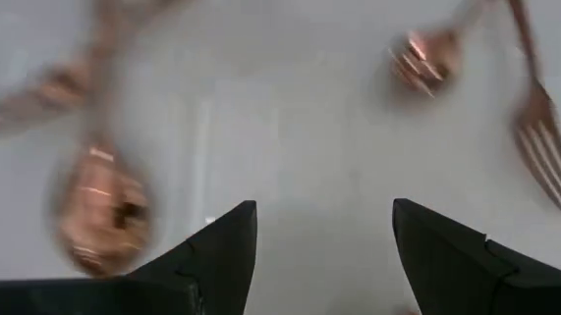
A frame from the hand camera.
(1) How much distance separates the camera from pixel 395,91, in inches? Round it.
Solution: Maybe 7 in.
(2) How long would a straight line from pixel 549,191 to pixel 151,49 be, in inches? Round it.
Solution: roughly 9 in
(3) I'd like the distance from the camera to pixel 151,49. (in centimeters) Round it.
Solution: Somewhere near 18 cm.
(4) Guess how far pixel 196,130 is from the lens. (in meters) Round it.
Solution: 0.17 m or so.
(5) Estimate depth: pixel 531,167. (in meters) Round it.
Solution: About 0.17 m.
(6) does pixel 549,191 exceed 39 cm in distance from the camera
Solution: Nope.
